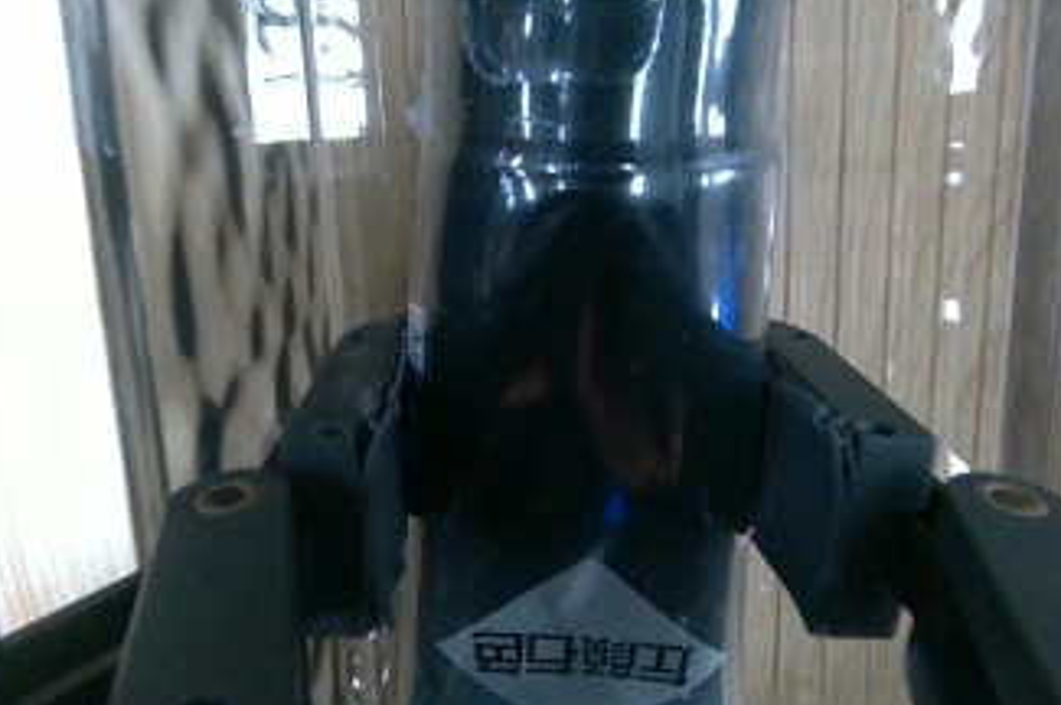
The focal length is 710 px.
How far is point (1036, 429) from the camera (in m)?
0.14
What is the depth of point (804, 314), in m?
0.14
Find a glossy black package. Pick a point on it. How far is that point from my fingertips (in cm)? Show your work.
Where the fingertips would meet: pixel (567, 370), depth ~ 11.2 cm
Glossy black package: pixel (585, 318), depth ~ 7.7 cm
Ahead = object depth - fingertip depth = 7.7 - 11.2 = -3.5 cm
Right of the fingertips ~ -0.1 cm
Down from the fingertips ~ -0.8 cm
Straight-line distance = sqrt(ahead**2 + right**2 + down**2) = sqrt((-3.5)**2 + (-0.1)**2 + (-0.8)**2) = 3.6 cm
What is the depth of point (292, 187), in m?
0.13
